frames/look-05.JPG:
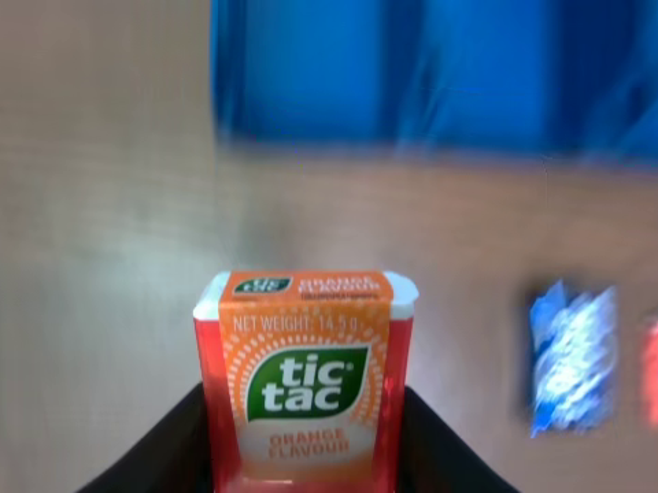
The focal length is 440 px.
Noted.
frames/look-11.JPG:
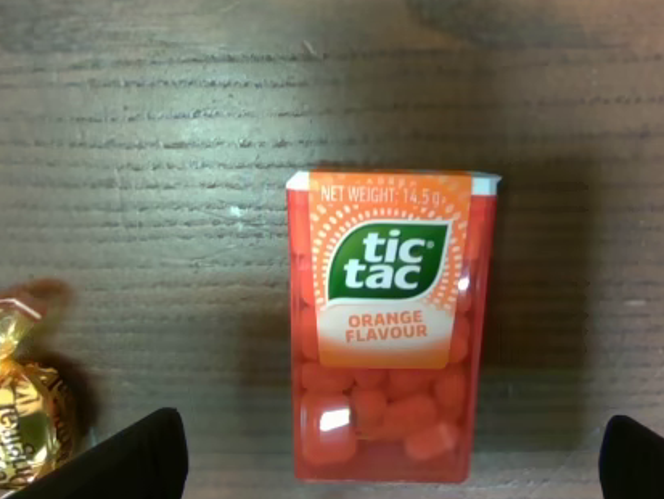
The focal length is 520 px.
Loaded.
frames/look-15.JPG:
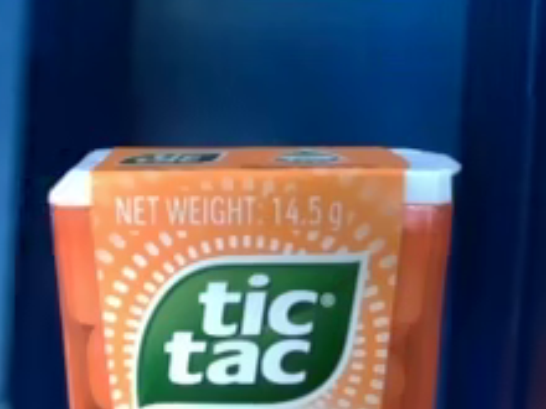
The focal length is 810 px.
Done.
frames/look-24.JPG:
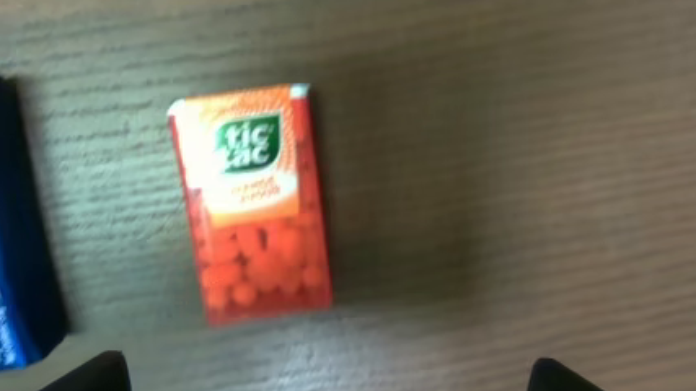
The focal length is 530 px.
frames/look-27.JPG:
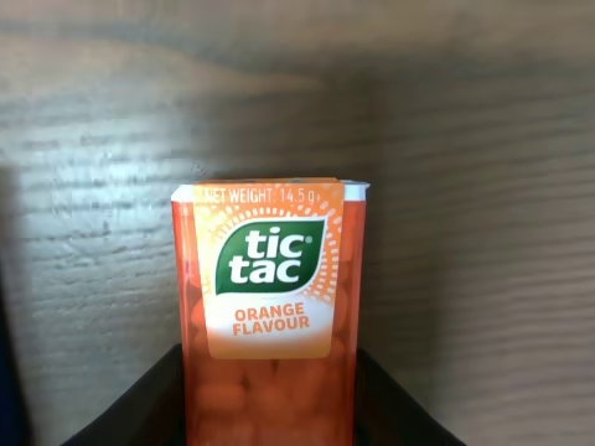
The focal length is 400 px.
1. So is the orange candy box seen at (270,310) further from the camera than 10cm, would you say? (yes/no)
no
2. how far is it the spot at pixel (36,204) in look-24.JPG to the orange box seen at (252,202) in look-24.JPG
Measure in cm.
6.8cm
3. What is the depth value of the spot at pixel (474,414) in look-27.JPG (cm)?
13.0cm
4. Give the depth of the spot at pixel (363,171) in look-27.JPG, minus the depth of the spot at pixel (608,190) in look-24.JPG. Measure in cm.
-7.5cm
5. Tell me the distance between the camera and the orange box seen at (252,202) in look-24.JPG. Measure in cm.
14.1cm
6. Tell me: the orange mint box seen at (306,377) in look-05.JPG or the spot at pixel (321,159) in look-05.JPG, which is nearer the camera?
the orange mint box seen at (306,377) in look-05.JPG
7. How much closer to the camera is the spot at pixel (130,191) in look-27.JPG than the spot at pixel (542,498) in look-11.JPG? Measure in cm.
2.3cm
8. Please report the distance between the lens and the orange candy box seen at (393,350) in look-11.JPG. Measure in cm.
9.7cm
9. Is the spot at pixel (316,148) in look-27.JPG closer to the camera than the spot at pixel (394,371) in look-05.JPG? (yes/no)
no
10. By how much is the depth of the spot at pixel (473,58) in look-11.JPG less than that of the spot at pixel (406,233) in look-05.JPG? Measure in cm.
18.3cm
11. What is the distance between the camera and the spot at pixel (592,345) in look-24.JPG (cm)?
19.3cm
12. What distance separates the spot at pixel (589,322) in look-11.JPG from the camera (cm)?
11.5cm
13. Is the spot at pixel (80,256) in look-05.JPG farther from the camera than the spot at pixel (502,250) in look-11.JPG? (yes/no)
yes
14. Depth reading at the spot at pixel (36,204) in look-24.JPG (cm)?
15.2cm
